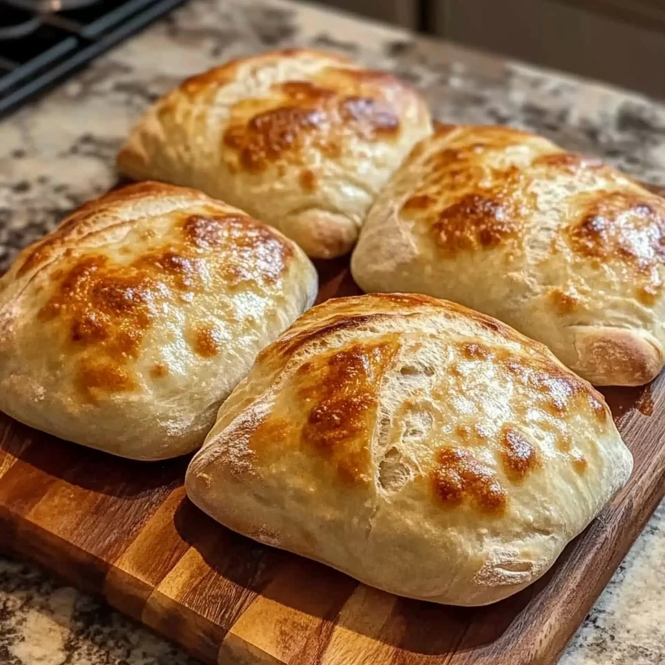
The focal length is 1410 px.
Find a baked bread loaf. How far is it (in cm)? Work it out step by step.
Position in the image: (412, 450)
Edges: (212, 434), (631, 467)
Size in pixels = √((631 − 212)² + (467 − 434)²) = 420 px
Actual size ≈ 13.0 cm
Distance from the camera = focal length × actual size / size in pixels = 1410 × 13.0 / 420 = 43.6 cm
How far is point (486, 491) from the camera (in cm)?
42.2
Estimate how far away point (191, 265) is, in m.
0.49
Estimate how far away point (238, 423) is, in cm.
44.6
